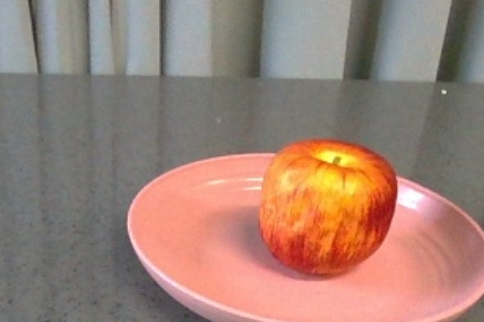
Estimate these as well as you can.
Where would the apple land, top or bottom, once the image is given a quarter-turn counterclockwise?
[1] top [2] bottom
[1]
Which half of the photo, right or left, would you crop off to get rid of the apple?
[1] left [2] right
[2]
